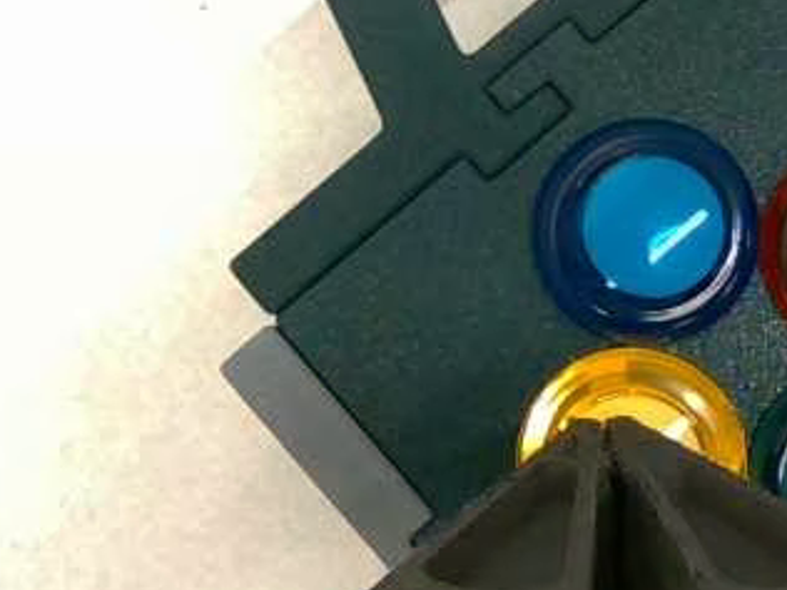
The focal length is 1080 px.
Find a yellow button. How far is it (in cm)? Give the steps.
Pixel: (628, 382)
Edges: (534, 402), (737, 415)
Size in pixels = √((737 − 534)² + (415 − 402)²) = 203 px
Real size ≈ 2.9 cm
Depth = focal length × real size ÷ size in pixels = 1080 × 2.9 ÷ 203 = 15.4 cm
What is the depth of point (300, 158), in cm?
24.3
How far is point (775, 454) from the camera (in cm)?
15.1
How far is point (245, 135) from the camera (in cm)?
24.3
